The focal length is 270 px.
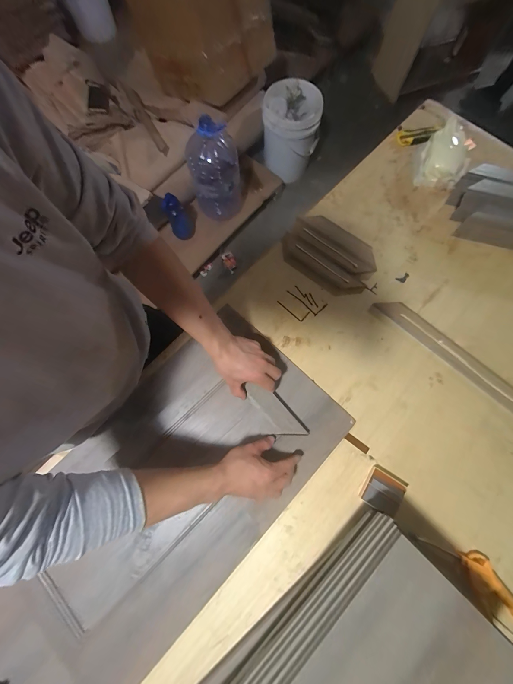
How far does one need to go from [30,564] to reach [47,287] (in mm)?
269

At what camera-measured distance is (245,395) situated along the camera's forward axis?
517 millimetres

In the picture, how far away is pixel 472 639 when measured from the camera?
0.356m

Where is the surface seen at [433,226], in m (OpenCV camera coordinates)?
(0.430, -0.280, 0.650)

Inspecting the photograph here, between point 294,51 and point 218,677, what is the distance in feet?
8.855

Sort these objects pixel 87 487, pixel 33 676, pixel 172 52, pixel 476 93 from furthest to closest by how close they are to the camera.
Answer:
1. pixel 476 93
2. pixel 172 52
3. pixel 33 676
4. pixel 87 487

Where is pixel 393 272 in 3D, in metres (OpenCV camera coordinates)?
(0.319, -0.160, 0.622)

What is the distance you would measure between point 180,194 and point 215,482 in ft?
4.736

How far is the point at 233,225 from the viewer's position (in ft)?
4.830

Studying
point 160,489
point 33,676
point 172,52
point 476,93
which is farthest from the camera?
point 476,93

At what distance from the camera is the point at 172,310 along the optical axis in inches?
16.37

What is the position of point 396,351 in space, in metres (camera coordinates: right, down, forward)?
(0.305, 0.020, 0.581)

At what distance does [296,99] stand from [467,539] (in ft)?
5.817

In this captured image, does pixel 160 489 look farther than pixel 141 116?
No

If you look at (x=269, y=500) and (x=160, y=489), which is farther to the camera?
(x=269, y=500)

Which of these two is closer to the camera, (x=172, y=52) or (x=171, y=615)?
(x=171, y=615)

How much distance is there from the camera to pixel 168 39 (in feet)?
3.766

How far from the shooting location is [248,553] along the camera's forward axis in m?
0.486

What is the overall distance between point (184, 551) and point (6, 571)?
0.961ft

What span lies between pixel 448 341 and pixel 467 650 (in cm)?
48.9

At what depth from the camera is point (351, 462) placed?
52.2cm

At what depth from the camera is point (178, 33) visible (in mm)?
1119

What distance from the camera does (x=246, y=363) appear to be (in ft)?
1.515
